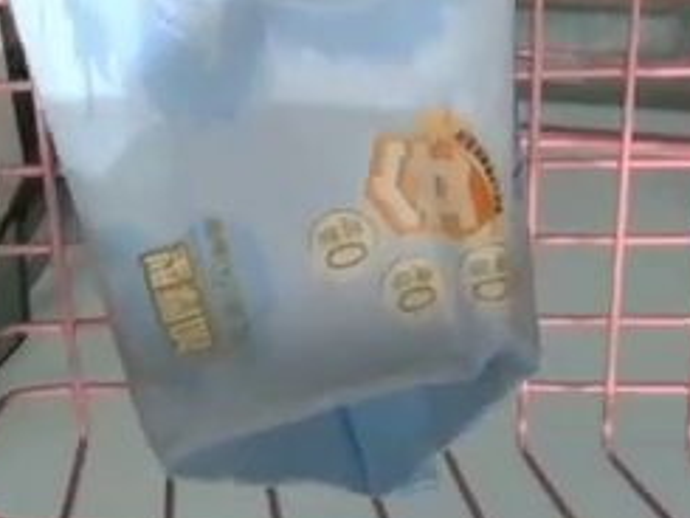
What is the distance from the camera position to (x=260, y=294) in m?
0.136

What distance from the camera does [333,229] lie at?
135 millimetres

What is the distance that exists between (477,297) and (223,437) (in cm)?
4.4

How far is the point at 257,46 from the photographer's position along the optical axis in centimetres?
12.4

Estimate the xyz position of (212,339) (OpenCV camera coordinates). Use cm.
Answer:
(-2.0, 1.2, 13.7)

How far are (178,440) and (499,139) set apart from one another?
0.218 ft

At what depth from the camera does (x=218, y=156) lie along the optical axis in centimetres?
12.8

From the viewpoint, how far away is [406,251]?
0.453 feet

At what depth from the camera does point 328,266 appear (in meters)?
0.137

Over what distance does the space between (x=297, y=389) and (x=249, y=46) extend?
5.2 cm

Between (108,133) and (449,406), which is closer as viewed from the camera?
(108,133)

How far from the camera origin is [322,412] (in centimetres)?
14.8

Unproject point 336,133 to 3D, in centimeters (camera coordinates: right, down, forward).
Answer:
(-0.2, -1.8, 13.1)

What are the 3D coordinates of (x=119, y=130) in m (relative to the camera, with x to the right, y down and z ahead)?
(-0.031, -0.017, 0.124)

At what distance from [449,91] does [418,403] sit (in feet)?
0.169

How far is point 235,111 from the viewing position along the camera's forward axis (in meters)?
0.126

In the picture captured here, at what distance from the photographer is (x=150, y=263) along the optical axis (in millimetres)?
131

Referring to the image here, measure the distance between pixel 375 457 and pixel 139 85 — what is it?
7.3cm
